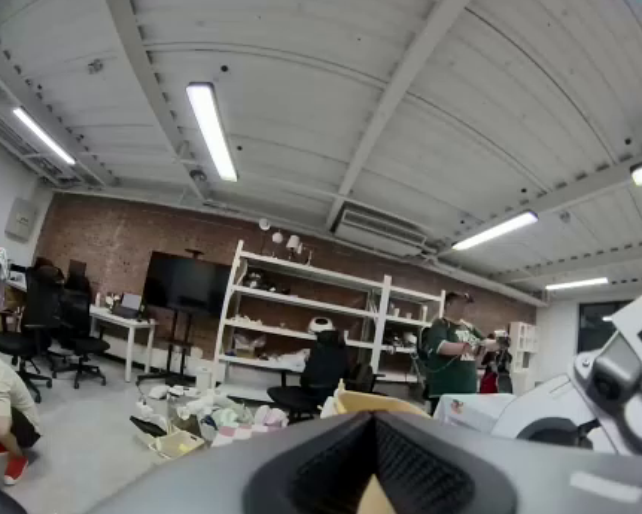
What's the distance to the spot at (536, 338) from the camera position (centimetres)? Around 348.5 centimetres
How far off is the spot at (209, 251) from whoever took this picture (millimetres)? Around 3281 millimetres
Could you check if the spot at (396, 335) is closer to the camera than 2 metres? No
